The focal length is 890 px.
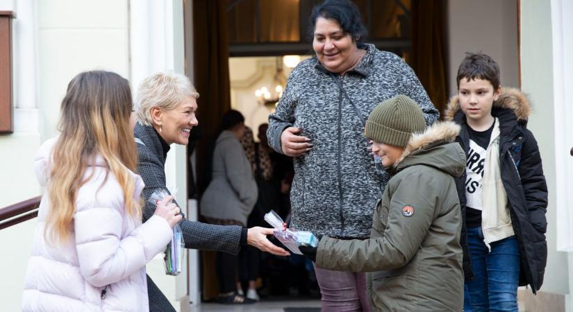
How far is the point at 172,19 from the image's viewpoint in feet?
19.6

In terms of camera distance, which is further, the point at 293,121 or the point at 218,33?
the point at 218,33

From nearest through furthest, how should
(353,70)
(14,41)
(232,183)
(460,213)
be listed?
(460,213) → (353,70) → (14,41) → (232,183)

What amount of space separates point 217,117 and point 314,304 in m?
2.32

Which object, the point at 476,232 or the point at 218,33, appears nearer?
the point at 476,232

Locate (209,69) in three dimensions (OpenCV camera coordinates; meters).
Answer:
(-0.82, -0.92, 9.47)

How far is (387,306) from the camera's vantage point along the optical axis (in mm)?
3363

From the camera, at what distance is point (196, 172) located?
29.0 feet

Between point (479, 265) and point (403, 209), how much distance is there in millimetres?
1390

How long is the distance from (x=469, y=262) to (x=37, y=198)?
7.62 ft

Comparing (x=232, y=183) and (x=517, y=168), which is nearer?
(x=517, y=168)

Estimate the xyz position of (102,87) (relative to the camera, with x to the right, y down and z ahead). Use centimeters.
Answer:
(-61, -23, 298)

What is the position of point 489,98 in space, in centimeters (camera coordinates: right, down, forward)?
(101, -29, 447)

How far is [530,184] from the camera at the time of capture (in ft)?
14.6

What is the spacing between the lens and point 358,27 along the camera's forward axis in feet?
13.4

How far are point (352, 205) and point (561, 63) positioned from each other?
2.57 m

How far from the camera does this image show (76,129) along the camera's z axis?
116 inches

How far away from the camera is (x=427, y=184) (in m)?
3.30

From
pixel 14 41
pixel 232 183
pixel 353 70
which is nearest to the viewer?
pixel 353 70

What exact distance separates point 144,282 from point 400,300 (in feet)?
3.12

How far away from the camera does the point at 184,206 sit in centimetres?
641

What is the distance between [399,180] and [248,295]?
551 centimetres

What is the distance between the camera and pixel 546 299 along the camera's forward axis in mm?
5914
